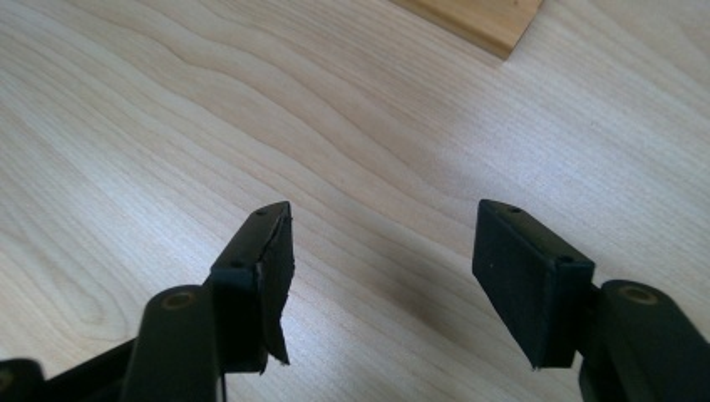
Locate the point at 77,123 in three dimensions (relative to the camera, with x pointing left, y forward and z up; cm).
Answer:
(13.1, 17.1, 3.7)

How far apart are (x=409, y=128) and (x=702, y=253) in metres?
0.117

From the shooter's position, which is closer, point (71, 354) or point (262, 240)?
point (262, 240)

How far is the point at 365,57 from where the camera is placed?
0.161 m

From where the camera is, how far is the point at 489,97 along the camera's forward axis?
151 millimetres

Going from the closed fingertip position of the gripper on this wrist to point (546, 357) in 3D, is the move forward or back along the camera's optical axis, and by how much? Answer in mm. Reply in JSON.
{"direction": "back", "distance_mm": 39}

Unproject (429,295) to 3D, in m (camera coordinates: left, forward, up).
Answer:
(-0.029, 0.140, -0.037)

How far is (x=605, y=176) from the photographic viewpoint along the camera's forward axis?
0.141m

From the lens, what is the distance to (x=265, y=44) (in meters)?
0.167

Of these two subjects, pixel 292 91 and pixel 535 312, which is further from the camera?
pixel 292 91

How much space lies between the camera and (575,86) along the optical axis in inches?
5.83

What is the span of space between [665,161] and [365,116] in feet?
0.387

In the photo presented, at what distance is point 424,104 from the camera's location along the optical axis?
0.504 feet

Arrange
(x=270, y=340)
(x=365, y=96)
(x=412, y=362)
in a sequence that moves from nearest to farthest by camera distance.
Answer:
(x=270, y=340), (x=412, y=362), (x=365, y=96)

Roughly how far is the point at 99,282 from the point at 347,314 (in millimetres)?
108

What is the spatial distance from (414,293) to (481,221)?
5.2 cm

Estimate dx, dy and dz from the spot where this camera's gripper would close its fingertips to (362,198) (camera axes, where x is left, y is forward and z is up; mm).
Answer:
(5, 37, 7)

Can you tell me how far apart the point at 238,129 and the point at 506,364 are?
14.4 cm

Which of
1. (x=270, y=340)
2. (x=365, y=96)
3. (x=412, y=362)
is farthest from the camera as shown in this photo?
(x=365, y=96)

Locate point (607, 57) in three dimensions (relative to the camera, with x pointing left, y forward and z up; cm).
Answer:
(-10.4, 14.9, 5.9)

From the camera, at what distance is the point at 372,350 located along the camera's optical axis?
139mm

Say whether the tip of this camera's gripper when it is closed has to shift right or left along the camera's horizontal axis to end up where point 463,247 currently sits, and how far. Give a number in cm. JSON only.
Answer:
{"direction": "right", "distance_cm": 3.4}

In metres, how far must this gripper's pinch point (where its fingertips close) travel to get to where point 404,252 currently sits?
0.036

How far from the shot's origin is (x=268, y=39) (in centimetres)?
16.7

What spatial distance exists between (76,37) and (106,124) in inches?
2.04

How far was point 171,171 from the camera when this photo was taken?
6.33 inches

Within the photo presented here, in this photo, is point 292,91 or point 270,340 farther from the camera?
point 292,91
